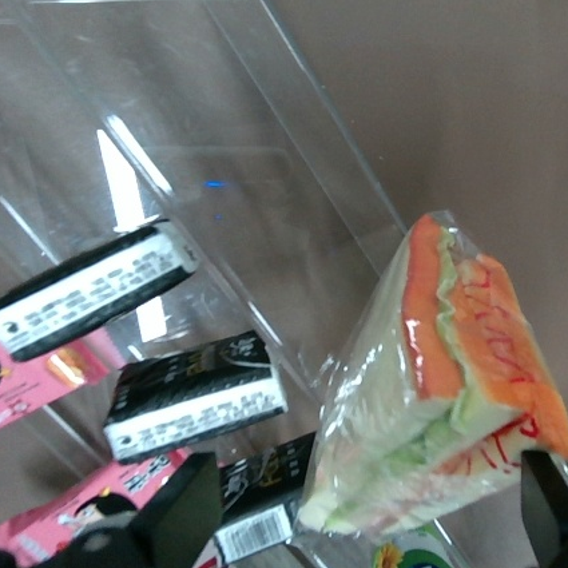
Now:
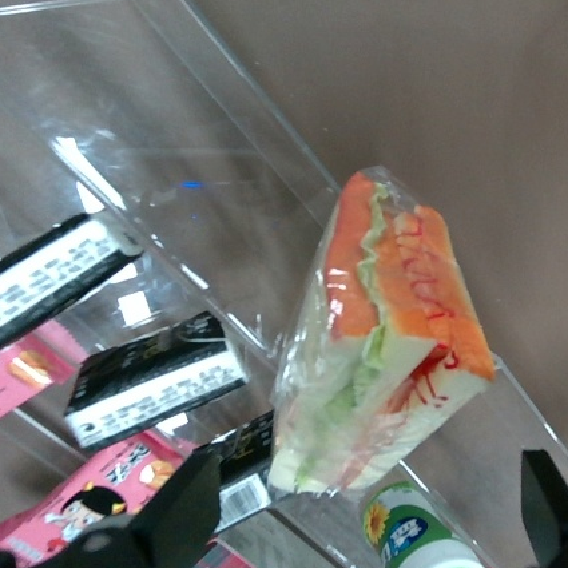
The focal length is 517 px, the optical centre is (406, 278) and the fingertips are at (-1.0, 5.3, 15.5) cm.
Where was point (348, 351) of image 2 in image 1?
[431, 411]
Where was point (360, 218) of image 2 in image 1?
[430, 264]
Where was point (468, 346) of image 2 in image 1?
[550, 419]
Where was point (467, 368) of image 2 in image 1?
[547, 442]
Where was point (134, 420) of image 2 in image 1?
[170, 437]
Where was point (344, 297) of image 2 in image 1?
[426, 352]
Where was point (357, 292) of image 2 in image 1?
[438, 347]
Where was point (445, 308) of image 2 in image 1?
[524, 371]
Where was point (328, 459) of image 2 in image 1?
[369, 505]
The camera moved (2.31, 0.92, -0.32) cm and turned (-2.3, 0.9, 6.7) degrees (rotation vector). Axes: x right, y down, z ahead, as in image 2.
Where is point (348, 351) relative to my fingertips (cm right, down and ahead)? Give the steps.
Same point in image 1: (431, 411)
Lens distortion: small
With the camera's turn undone = (431, 411) rotated by (2.3, -0.9, -6.7) degrees = (437, 386)
Disparity in x = 437 - 348 = 89 px
Pixels from centre = 437 - 406 = 31 px
Depth = (focal length * move right - pixels from centre * move ahead) / disparity = (517 * 2.31 - 31 * (-0.32)) / 89 = (1194.27 - (-9.92)) / 89 = 1204.19 / 89 = 13.5 cm
Right of the camera = (x - centre x) * depth / focal length = (348 - 406) * 13.5 / 517 = -1.5 cm
Down from the camera = (y - centre y) * depth / focal length = (351 - 278) * 13.5 / 517 = 1.9 cm
Offset = (right, down, depth) - fingertips = (-1.5, 1.9, 13.5) - (-1.0, 5.3, 15.5) = (-0.5, -3.4, -2.0) cm
Between the fingers? no
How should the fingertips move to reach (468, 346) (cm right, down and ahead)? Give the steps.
Same point in image 1: (550, 419)
Lens distortion: small
With the camera's turn undone = (550, 419) rotated by (2.3, -0.9, -6.7) degrees = (554, 379)
Disparity in x = 554 - 468 = 86 px
Pixels from centre = 554 - 406 = 148 px
Depth = (focal length * move right - pixels from centre * move ahead) / disparity = (517 * 2.31 - 148 * (-0.32)) / 86 = (1194.27 - (-47.36)) / 86 = 1241.63 / 86 = 14.4 cm
Right of the camera = (x - centre x) * depth / focal length = (468 - 406) * 14.4 / 517 = 1.7 cm
Down from the camera = (y - centre y) * depth / focal length = (346 - 278) * 14.4 / 517 = 1.9 cm
Offset = (right, down, depth) - fingertips = (1.7, 1.9, 14.4) - (-1.0, 5.3, 15.5) = (2.7, -3.4, -1.1) cm
Between the fingers? no
